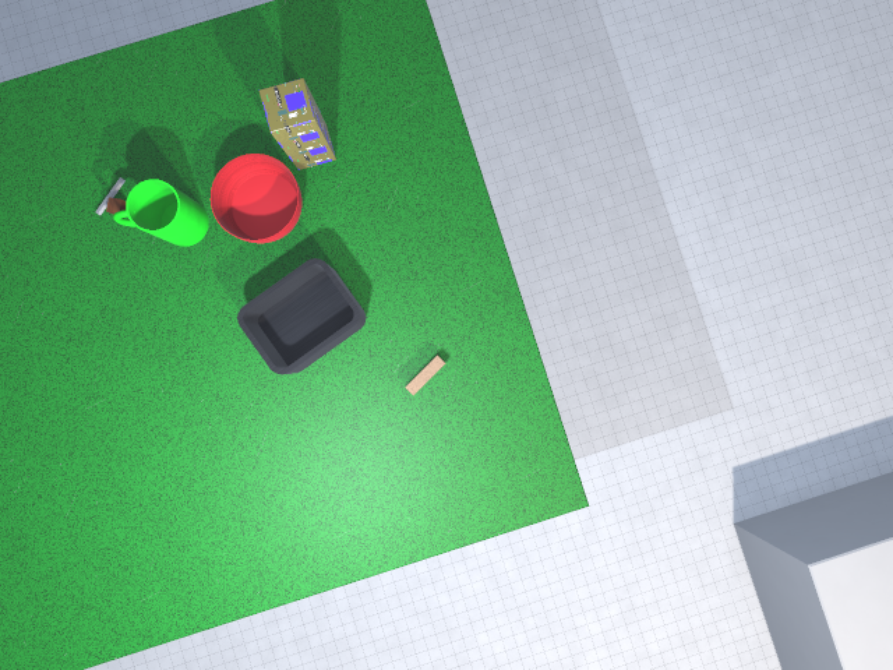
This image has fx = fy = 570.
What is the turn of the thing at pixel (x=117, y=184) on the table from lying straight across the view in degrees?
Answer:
about 56°
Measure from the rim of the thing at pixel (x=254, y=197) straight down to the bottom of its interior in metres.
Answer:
about 0.05 m
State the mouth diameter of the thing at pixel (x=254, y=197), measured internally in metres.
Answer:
about 0.12 m
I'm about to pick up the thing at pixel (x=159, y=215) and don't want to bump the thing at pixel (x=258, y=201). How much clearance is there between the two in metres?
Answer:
about 0.03 m
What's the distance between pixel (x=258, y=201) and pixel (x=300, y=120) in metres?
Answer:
about 0.18 m
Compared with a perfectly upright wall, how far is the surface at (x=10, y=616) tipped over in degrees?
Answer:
about 90°
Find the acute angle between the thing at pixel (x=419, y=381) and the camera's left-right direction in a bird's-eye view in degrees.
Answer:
about 45°
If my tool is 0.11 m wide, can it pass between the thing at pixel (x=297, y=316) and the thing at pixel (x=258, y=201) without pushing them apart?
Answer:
no
